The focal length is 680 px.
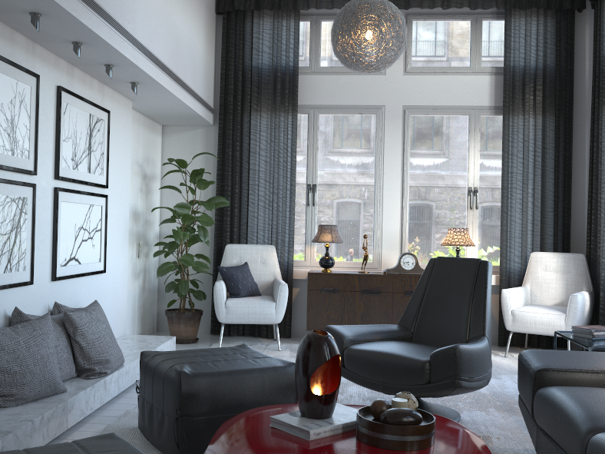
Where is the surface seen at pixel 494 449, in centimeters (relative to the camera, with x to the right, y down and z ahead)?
(85, 98, 303)

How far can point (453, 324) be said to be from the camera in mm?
3713

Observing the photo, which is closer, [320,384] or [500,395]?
[320,384]

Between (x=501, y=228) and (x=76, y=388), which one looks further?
(x=501, y=228)

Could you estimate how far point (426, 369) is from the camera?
317 centimetres

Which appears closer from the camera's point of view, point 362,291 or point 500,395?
point 500,395

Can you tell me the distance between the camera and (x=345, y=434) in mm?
2155

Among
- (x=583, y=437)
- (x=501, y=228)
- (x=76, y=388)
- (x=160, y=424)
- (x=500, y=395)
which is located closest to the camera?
(x=583, y=437)

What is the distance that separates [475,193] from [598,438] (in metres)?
3.99

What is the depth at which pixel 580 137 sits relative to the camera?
5956 millimetres

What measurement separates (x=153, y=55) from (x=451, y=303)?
7.77ft

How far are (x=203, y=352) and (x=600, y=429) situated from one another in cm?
168

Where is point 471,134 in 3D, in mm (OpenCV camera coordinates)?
(1487, -817, 6015)

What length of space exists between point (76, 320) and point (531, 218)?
3.98 m

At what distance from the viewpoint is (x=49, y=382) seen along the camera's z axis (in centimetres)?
310

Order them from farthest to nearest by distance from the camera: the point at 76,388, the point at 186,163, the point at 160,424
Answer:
the point at 186,163
the point at 76,388
the point at 160,424

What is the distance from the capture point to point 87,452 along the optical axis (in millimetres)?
1716

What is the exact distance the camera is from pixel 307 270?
604cm

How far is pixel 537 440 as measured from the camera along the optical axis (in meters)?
2.81

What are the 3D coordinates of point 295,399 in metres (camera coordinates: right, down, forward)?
(-0.03, 0.75, 2.98)

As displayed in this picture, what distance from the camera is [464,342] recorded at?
3.62 m

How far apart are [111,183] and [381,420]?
3160mm

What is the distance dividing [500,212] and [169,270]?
9.53 feet
